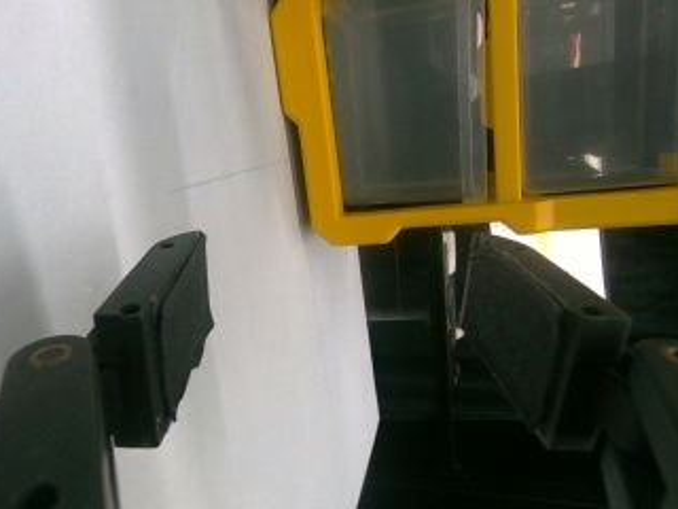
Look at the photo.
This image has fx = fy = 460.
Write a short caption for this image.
Gripper near a yellow-framed clear case
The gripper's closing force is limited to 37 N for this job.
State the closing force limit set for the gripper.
The gripper's closing force is limited to 37 N.
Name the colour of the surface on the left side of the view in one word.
White
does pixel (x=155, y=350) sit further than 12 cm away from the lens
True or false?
False.
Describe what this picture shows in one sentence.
Two dark gripper fingers reach towards a yellow-framed case with clear compartments, which sits at the edge of a pale surface.
